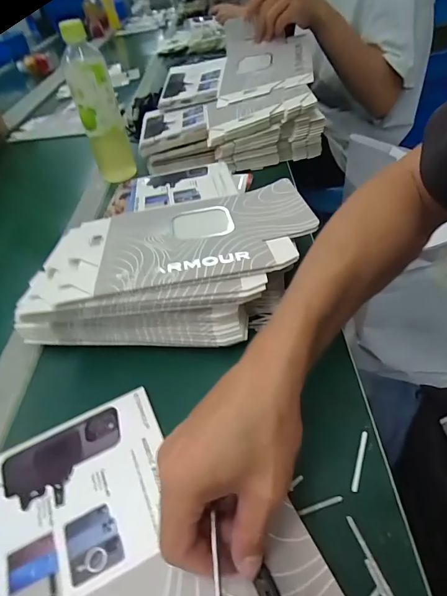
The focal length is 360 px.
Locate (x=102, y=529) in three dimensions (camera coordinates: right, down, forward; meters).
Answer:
(-0.082, 0.156, 0.240)

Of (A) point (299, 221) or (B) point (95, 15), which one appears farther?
(B) point (95, 15)

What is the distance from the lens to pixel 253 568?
0.20 m

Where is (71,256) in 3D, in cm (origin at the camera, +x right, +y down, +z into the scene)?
(-15.5, -4.2, 36.5)

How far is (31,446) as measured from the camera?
0.28 m

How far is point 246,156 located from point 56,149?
484 mm

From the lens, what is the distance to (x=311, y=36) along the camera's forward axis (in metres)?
0.66

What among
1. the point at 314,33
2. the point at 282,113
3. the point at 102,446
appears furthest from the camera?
the point at 314,33

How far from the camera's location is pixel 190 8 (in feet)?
4.98

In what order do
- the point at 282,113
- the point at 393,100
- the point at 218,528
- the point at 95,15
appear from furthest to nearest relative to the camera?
the point at 95,15, the point at 393,100, the point at 282,113, the point at 218,528

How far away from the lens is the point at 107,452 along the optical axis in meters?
0.28

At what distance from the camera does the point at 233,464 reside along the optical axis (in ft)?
0.62

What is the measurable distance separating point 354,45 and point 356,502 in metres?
0.84

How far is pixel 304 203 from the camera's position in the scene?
15.35 inches

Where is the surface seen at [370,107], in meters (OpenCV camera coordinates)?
(0.377, -0.490, 0.917)

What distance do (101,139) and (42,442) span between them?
1.438 feet

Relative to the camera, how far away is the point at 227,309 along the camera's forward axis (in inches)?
12.52

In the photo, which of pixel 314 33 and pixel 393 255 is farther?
pixel 314 33

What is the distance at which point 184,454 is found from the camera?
192 mm

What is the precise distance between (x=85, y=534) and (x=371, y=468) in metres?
0.20

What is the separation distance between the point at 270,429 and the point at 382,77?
0.94 m

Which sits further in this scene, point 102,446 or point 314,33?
point 314,33

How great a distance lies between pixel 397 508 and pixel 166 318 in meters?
0.23
